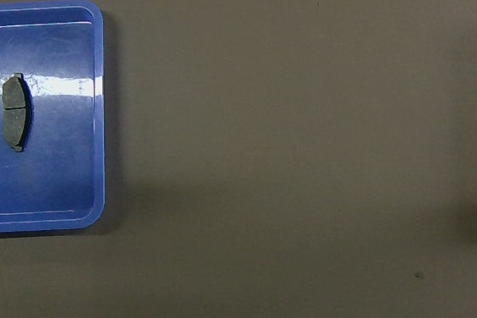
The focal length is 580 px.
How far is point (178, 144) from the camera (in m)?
0.85
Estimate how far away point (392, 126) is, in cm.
85.4
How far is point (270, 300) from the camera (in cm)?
83.1
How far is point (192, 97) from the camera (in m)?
0.87
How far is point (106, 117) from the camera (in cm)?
83.8
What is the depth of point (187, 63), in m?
0.88
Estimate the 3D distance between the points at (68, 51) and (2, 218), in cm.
26.0
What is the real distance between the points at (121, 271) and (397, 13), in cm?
55.8
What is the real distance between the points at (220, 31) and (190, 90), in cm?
10.0
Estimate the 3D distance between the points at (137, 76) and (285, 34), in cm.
23.2
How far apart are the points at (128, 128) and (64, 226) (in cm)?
16.4
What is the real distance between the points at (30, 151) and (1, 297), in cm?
21.0
